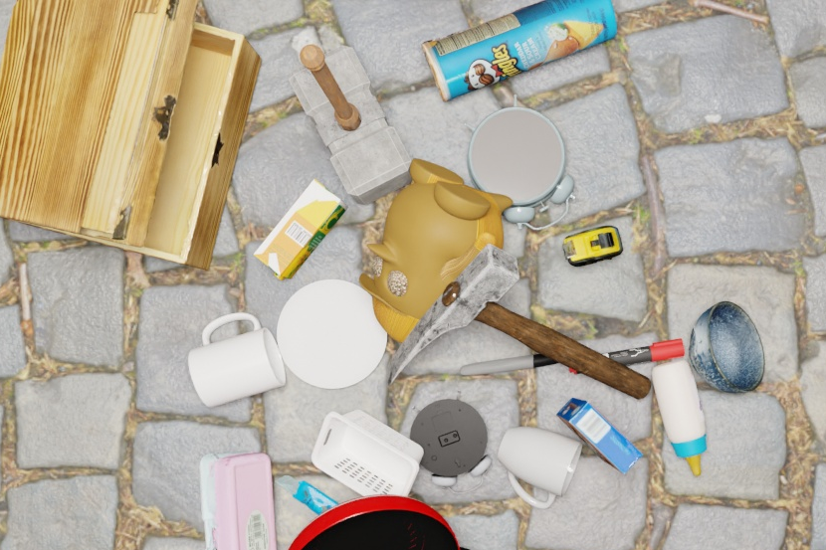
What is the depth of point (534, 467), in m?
1.089
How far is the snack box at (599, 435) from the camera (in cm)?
107.8
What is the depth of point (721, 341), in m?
1.093
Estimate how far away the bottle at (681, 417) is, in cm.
113.3
